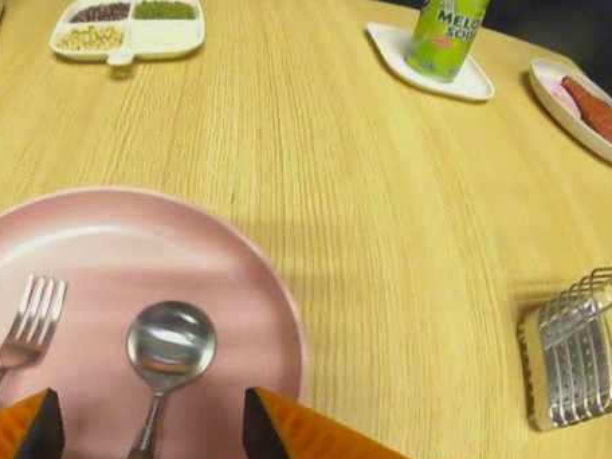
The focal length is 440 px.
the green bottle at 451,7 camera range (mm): 373
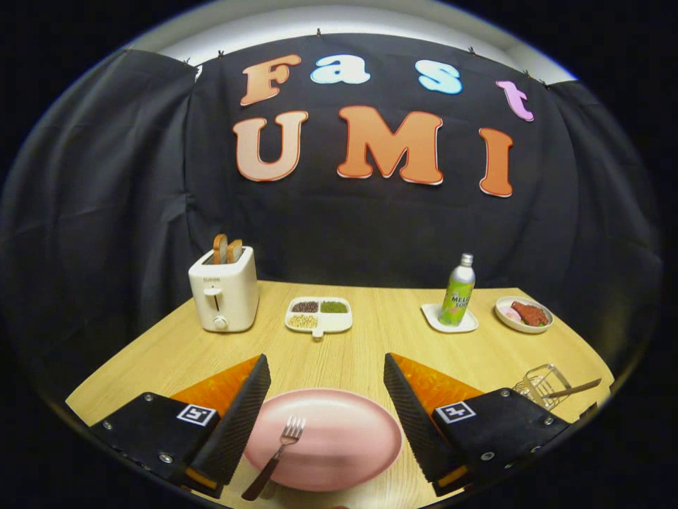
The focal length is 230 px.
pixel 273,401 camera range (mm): 250
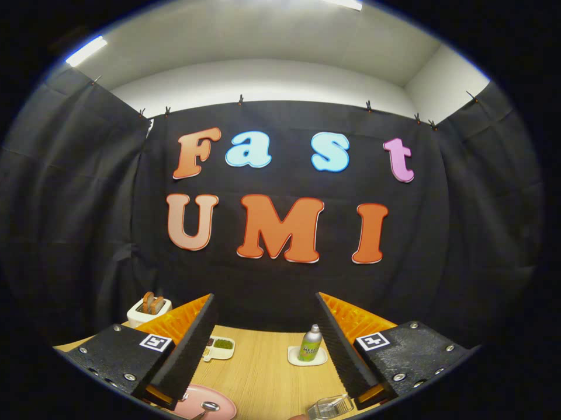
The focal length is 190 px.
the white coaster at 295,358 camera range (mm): 457
